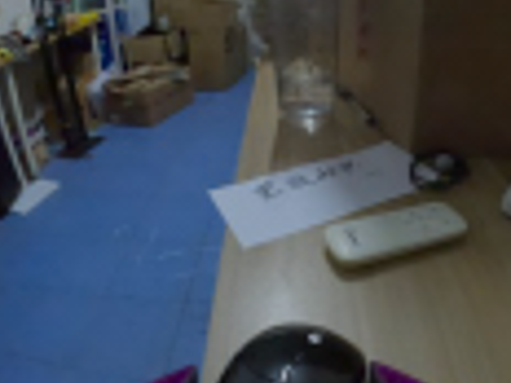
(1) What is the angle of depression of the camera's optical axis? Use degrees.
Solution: 33
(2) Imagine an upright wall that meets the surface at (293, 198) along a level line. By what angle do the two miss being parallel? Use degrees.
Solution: 89
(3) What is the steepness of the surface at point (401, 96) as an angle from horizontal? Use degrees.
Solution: 88
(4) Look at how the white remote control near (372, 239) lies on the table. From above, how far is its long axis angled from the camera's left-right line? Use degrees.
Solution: 14
